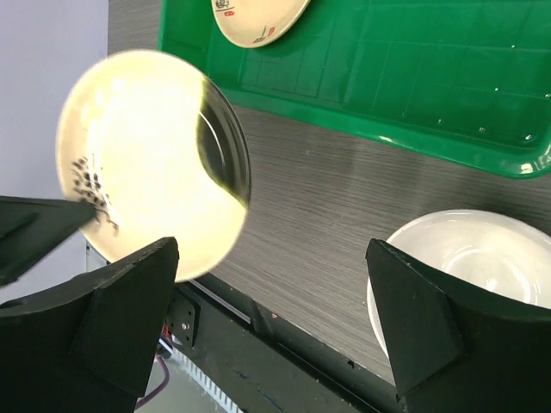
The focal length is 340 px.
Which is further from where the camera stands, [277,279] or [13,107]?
[13,107]

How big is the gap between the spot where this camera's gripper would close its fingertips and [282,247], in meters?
0.198

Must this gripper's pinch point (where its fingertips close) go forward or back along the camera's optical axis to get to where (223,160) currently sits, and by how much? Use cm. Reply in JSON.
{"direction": "forward", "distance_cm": 4.7}

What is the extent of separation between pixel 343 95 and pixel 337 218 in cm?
10.6

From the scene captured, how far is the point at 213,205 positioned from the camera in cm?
20.8

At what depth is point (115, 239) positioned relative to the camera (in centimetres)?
24.5

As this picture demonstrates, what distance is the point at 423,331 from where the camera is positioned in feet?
0.306

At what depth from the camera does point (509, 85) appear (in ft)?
0.676

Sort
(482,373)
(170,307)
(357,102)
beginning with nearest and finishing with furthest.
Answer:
1. (482,373)
2. (357,102)
3. (170,307)

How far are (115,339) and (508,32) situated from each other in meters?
0.261

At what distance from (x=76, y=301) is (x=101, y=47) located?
0.709 meters

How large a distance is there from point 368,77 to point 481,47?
0.080 m

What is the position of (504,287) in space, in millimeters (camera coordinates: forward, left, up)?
(211, -144, -52)

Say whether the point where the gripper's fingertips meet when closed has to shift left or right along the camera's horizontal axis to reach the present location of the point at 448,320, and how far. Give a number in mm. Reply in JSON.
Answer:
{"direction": "right", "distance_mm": 44}

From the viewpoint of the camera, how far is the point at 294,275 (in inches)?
13.34

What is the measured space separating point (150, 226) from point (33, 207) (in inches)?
3.12

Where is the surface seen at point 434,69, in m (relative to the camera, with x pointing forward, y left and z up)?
(0.234, -0.110, 0.096)

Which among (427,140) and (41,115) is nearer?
(427,140)

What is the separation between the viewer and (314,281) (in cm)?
32.3

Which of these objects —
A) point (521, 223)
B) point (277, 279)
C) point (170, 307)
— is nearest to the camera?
point (521, 223)

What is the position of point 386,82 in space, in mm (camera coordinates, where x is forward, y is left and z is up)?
(258, -84, 96)

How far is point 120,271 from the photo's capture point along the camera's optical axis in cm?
10.1

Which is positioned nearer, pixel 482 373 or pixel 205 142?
pixel 482 373

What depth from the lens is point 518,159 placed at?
15.7 centimetres

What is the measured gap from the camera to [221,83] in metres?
0.386

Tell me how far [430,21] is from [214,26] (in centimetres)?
24.5

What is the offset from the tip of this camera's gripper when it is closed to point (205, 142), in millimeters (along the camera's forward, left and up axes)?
(55, 40, 57)
